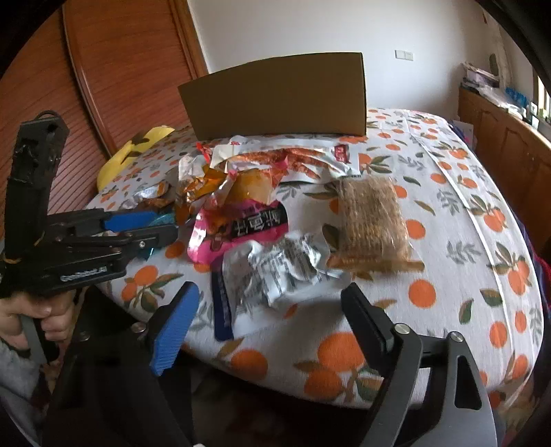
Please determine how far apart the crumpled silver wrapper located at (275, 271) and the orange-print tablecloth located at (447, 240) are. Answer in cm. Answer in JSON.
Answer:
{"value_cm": 13.5}
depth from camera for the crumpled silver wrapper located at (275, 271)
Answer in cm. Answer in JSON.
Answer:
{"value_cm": 12.0}
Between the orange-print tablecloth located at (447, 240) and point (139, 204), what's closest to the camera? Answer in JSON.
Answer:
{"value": "orange-print tablecloth located at (447, 240)"}
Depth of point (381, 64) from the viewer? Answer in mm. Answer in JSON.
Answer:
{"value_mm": 1248}
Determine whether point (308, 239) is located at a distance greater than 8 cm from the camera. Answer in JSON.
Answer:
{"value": true}
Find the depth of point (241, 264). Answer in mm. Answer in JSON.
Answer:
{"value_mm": 134}
